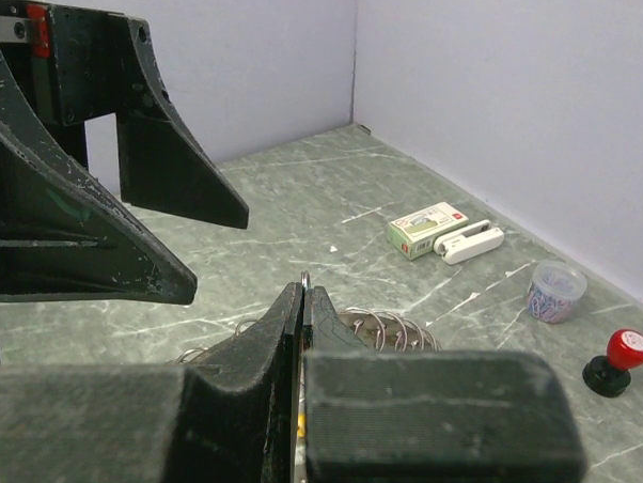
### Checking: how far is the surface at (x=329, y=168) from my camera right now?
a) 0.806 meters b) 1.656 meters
a

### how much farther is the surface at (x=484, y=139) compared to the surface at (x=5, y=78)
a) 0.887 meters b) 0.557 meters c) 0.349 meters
b

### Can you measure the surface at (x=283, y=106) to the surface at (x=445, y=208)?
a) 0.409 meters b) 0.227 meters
a

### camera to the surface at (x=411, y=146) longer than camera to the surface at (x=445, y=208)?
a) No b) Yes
b

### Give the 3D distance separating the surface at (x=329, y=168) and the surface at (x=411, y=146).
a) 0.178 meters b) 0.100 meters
a

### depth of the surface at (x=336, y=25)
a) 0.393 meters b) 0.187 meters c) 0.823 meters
c

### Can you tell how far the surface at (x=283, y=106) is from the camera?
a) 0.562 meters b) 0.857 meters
b

